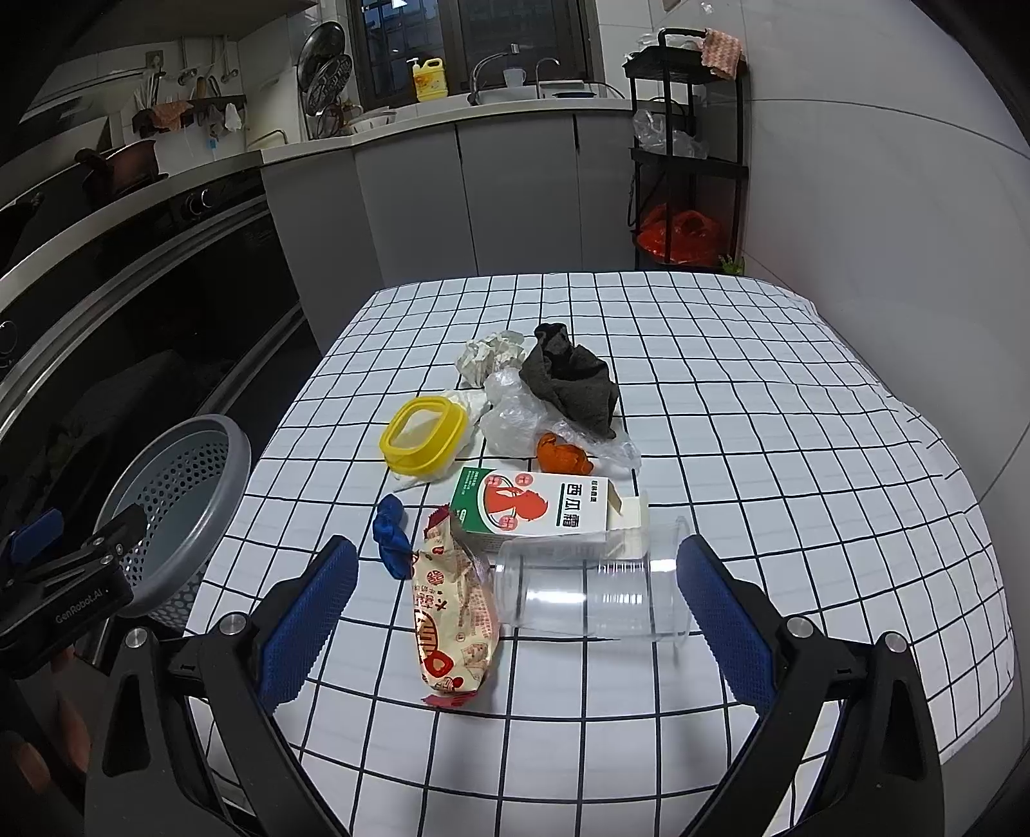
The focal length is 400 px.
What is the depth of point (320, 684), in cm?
18.4
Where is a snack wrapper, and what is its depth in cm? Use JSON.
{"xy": [456, 617], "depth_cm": 19.6}
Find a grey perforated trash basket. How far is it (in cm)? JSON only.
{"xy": [187, 478], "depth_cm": 40.1}
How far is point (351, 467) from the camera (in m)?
0.320
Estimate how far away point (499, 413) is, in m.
0.296
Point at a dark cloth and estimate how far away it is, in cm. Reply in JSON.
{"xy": [563, 373], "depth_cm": 29.9}
